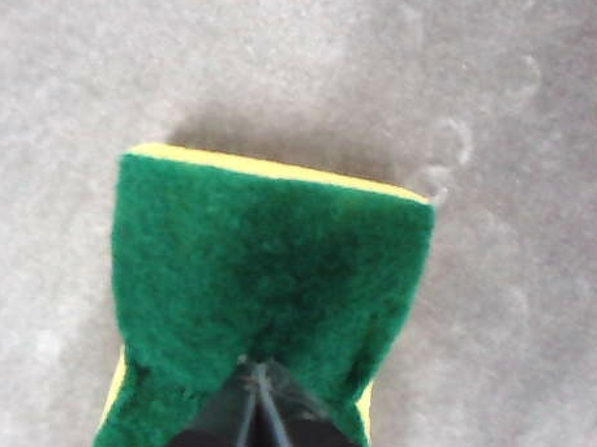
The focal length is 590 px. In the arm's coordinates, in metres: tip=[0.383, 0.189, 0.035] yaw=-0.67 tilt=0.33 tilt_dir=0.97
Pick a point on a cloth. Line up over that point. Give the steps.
Cloth: at (274, 259)
Spot straight below the gripper: (259, 356)
Gap right in the image ≈ 0.003 m
Gap up in the image ≈ 0.027 m
Image right, in the arm's axes = (cos(yaw), sin(yaw)) = (cos(-0.67), sin(-0.67)) = (0.784, -0.621)
Image up, in the arm's axes = (-sin(yaw), cos(yaw)) = (0.621, 0.784)
Move = gap right × image right + gap up × image up = 0.003 × (0.784, -0.621) + 0.027 × (0.621, 0.784) = (0.019, 0.019) m
New position = tip + move = (0.383, 0.189) + (0.019, 0.019) = (0.402, 0.208) m
Length of the move = √(0.019² + 0.019²) = 0.027 m
Already lined up (within 0.02 m)? 0.027 ≥ 0.02, so no
